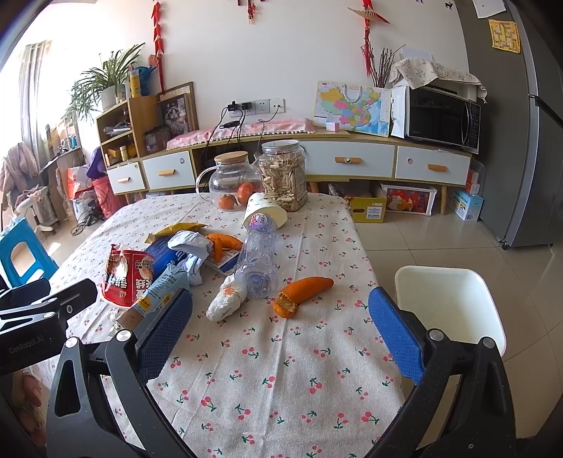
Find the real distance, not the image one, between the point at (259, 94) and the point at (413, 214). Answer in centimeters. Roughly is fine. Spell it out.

One hundred eleven centimetres

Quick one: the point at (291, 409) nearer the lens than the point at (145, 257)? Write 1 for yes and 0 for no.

1

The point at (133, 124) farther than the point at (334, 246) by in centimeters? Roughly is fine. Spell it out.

Fifty-eight centimetres

